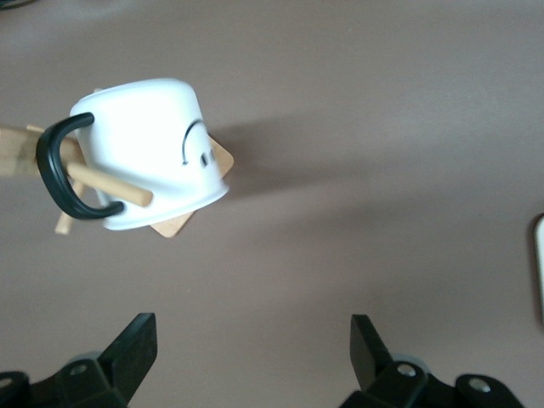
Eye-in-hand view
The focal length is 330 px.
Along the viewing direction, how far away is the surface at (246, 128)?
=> I'd say 502 mm.
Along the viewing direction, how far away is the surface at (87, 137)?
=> I'd say 208 mm.
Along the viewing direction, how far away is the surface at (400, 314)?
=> I'd say 543 mm.
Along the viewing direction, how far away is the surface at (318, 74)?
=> I'd say 500 mm.
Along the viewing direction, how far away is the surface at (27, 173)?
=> I'd say 192 mm.
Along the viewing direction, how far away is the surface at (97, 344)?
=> I'd say 522 mm.
